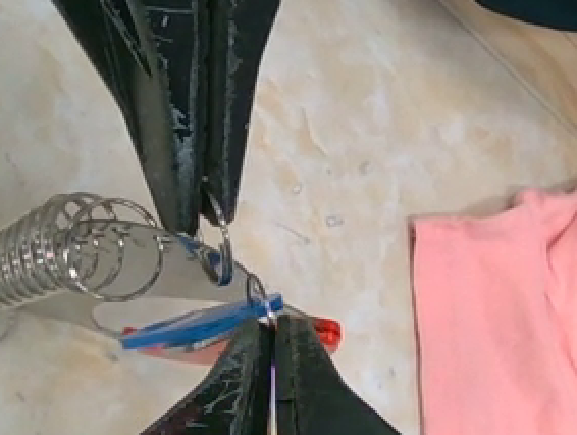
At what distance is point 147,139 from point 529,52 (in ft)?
1.23

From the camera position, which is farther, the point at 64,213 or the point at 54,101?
the point at 54,101

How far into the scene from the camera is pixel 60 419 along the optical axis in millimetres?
291

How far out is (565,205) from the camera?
47.5cm

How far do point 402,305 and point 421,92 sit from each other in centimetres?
12.3

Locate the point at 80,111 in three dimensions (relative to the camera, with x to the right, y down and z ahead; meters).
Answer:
(-0.084, -0.043, 0.324)

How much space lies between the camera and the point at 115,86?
0.17 metres

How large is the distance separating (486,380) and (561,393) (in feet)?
0.17

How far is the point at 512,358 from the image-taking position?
43.0 cm

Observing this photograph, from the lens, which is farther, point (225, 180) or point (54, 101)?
point (54, 101)

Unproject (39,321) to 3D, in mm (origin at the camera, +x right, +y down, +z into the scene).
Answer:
(-92, 38, 295)

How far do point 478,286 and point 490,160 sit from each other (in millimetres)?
84

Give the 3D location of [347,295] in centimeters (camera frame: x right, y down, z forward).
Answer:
(2.8, 3.7, 38.3)

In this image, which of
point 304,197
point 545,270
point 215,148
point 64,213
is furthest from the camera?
point 545,270

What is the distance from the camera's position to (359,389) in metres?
0.37

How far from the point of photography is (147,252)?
165 millimetres

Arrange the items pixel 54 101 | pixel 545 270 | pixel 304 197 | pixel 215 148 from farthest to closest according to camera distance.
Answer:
pixel 545 270
pixel 304 197
pixel 54 101
pixel 215 148

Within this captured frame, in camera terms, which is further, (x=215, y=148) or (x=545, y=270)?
(x=545, y=270)

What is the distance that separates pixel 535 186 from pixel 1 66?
321 mm

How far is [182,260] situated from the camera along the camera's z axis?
164mm

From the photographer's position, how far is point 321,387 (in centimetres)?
10.5

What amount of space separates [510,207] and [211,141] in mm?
348

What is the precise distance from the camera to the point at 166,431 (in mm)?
91
